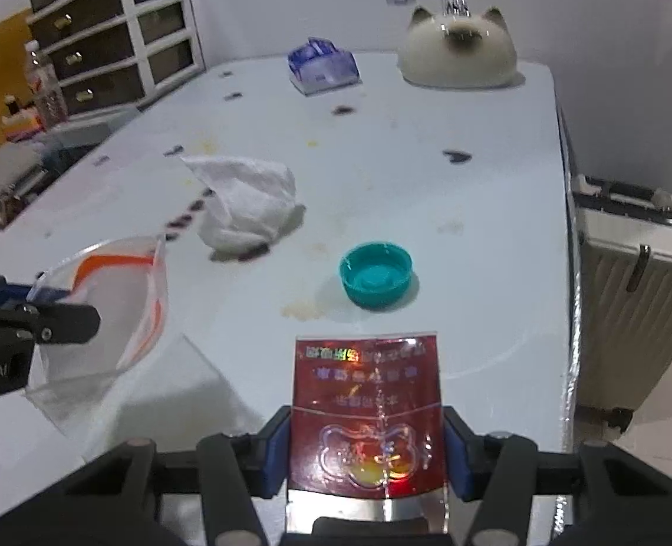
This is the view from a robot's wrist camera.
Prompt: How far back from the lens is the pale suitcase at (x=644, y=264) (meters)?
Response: 0.594 m

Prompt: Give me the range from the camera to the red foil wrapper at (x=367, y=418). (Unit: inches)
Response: 4.9 in

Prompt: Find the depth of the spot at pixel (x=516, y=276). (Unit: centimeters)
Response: 29.3 cm

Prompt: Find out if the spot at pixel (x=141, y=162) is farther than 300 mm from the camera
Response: yes

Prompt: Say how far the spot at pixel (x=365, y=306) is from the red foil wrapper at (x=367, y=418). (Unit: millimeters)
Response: 172 mm

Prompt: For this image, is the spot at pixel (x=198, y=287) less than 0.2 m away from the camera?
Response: no

